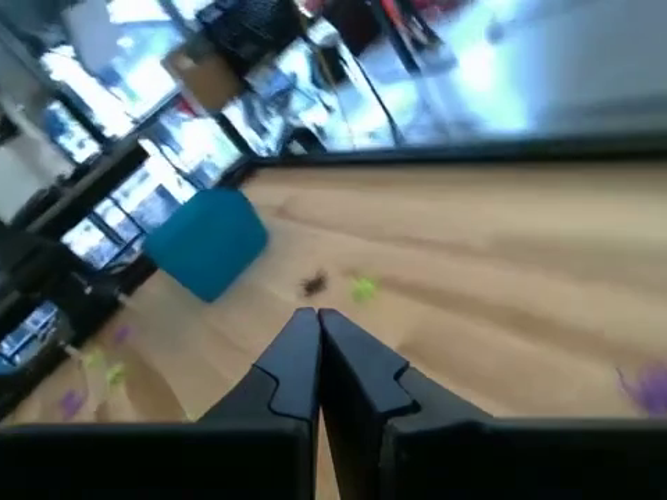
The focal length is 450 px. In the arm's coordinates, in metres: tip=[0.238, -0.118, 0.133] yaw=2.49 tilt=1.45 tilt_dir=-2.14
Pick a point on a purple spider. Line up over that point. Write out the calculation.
Purple spider: pixel (662, 393)
Where the gripper would land: below the image
Gap right in the image ≈ 0.077 m
Gap up in the image ≈ 0.050 m
Image right, in the arm's axes = (cos(yaw), sin(yaw)) = (cos(2.49), sin(2.49)) = (-0.795, 0.606)
Image up, in the arm's axes = (-sin(yaw), cos(yaw)) = (-0.606, -0.795)
Move = gap right · image right + gap up · image up = 0.077 · (-0.795, 0.606) + 0.050 · (-0.606, -0.795) = (-0.092, 0.007) m
Target = tip + move = (0.238, -0.118) + (-0.092, 0.007) = (0.146, -0.111) m
Distance to move = √((-0.092)² + 0.007²) = 0.092 m
Lined up before the move (within 0.02 m)? 0.092 ≥ 0.02, so no
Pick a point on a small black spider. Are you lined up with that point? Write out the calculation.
Small black spider: pixel (313, 284)
Where the gripper would land: below the image
Gap right in the image ≈ -0.080 m
Gap up in the image ≈ 0.263 m
Image right, in the arm's axes = (cos(yaw), sin(yaw)) = (cos(2.49), sin(2.49)) = (-0.795, 0.606)
Image up, in the arm's axes = (-sin(yaw), cos(yaw)) = (-0.606, -0.795)
Move = gap right · image right + gap up · image up = -0.080 · (-0.795, 0.606) + 0.263 · (-0.606, -0.795) = (-0.096, -0.258) m
Target = tip + move = (0.238, -0.118) + (-0.096, -0.258) = (0.142, -0.376) m
Distance to move = √((-0.096)² + (-0.258)²) = 0.275 m
Lined up (within 0.02 m)? 0.275 ≥ 0.02, so no
